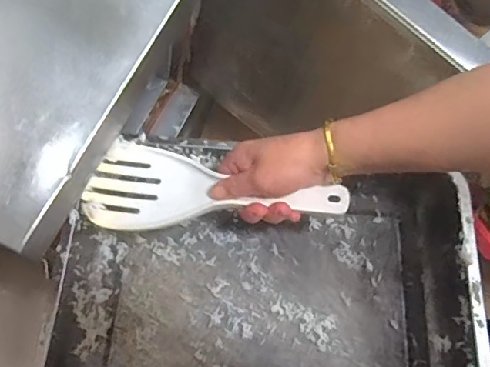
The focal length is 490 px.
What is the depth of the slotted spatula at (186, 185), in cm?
47.1
